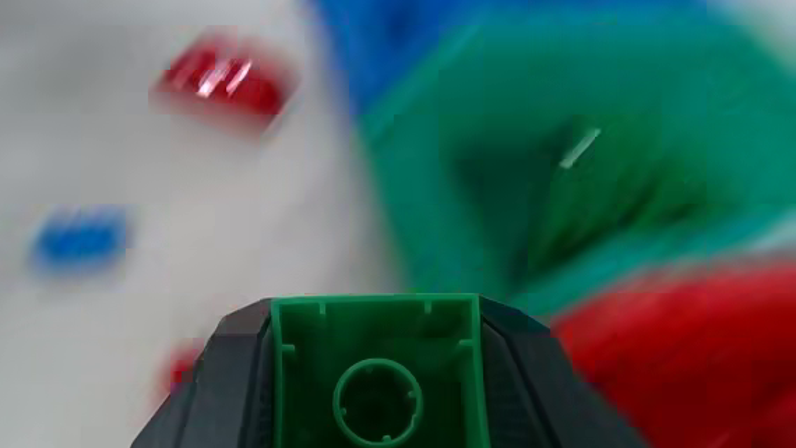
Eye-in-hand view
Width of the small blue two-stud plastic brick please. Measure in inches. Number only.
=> 1.4
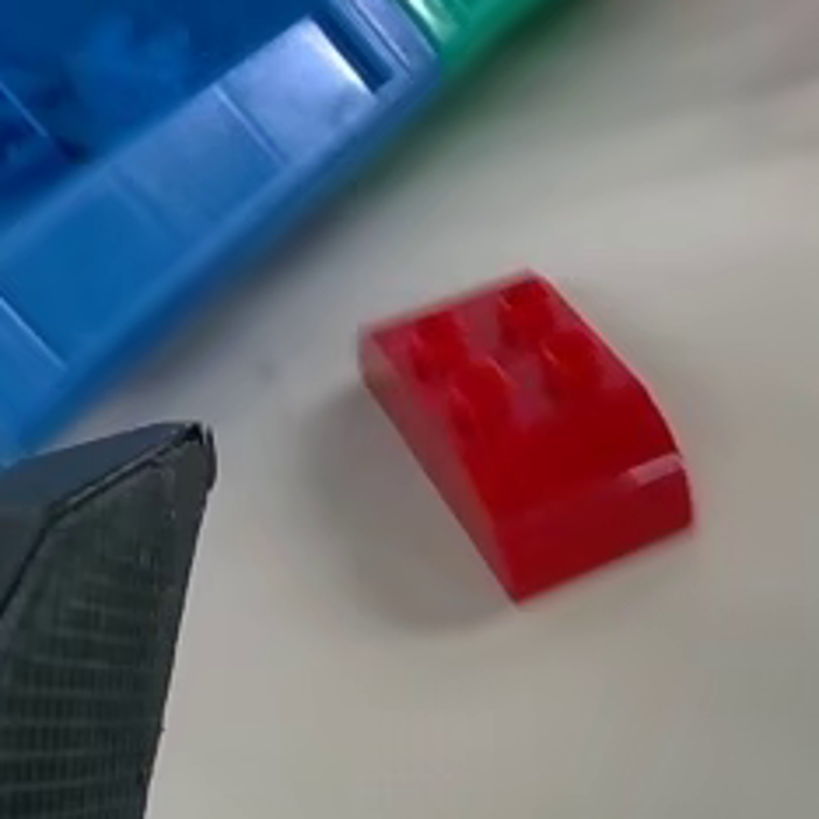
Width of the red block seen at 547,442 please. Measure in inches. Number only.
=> 1.4
